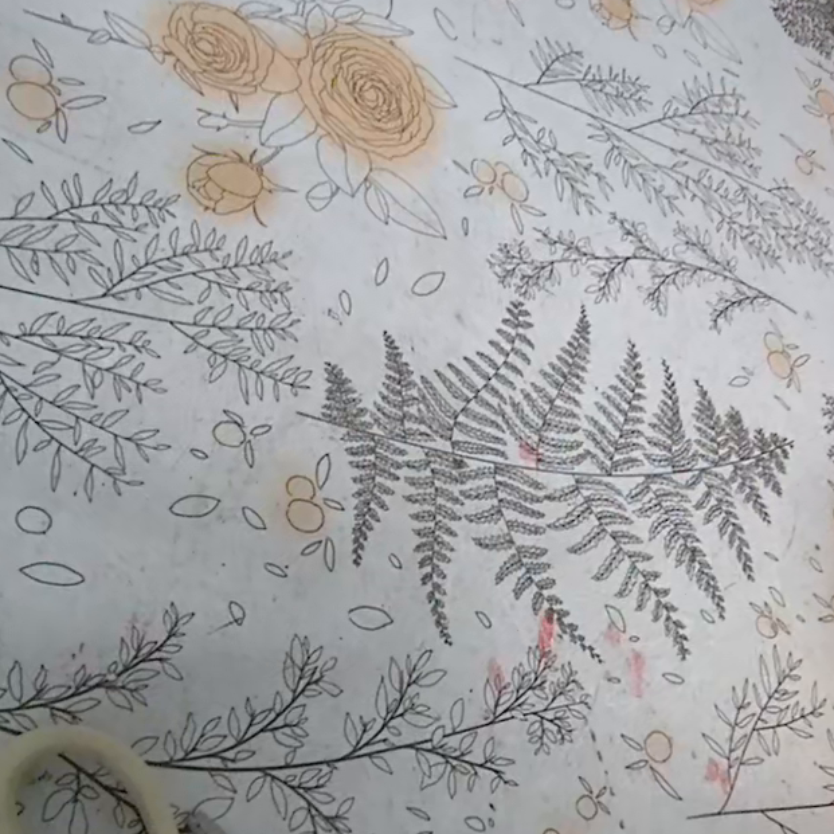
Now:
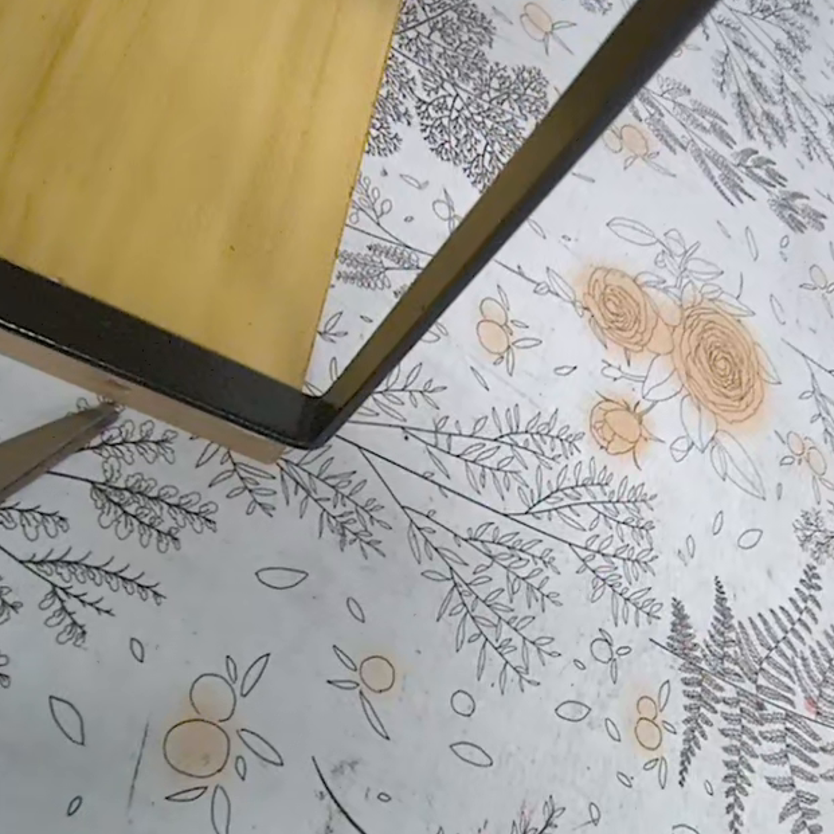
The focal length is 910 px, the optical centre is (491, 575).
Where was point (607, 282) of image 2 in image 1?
[196, 19]
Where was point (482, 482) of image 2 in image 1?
[35, 269]
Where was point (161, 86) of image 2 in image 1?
out of view
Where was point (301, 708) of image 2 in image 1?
out of view
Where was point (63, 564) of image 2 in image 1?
out of view
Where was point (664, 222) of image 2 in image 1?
out of view
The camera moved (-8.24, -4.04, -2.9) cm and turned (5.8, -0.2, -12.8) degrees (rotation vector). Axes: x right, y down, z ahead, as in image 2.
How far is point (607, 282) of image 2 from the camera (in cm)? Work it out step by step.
In image 1: (196, 19)
Lens distortion: small, but non-square pixels can throw off triangulation
Estimated depth: about 27.9 cm
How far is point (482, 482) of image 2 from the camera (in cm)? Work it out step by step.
In image 1: (35, 269)
Lens distortion: small, but non-square pixels can throw off triangulation
Estimated depth: about 23.4 cm
